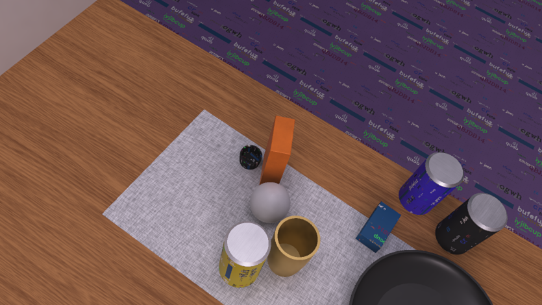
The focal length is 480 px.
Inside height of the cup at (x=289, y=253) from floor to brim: 9.9 centimetres
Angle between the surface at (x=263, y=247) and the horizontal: 1°
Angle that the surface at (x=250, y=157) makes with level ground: 0°
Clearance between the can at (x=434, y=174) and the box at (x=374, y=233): 3.0 centimetres
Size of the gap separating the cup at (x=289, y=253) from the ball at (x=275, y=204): 2.5 centimetres
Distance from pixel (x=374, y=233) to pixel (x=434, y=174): 13.9 centimetres
